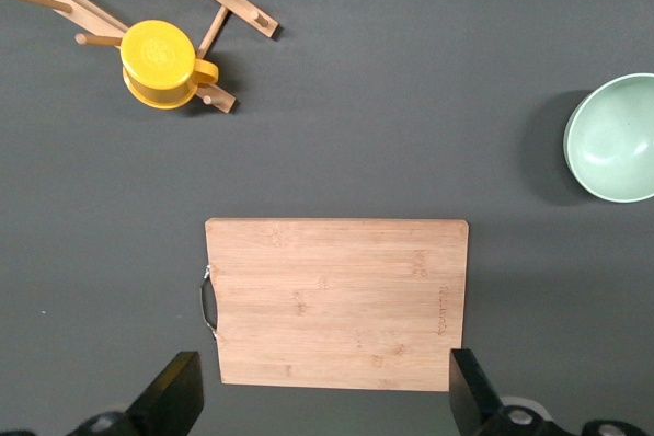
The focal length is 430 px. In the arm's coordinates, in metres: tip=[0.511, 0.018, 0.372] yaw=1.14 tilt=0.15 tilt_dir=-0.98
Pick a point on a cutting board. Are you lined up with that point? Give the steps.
Cutting board: at (330, 302)
Going straight down, the gripper lands at: (368, 202)
Offset right in the picture ≈ -0.051 m
Offset up in the picture ≈ -0.131 m
Picture right, in the arm's axes = (cos(yaw), sin(yaw)) = (cos(1.14), sin(1.14)) = (0.418, 0.909)
Picture up, in the arm's axes = (-sin(yaw), cos(yaw)) = (-0.909, 0.418)
Move = offset right · picture right + offset up · picture up = -0.051 · (0.418, 0.909) + (-0.131) · (-0.909, 0.418) = (0.098, -0.101) m
Target = tip + move = (0.511, 0.018) + (0.098, -0.101) = (0.609, -0.083) m
Distance to move = √(0.098² + (-0.101)²) = 0.141 m
Lined up (within 0.02 m)? 0.141 ≥ 0.02, so no
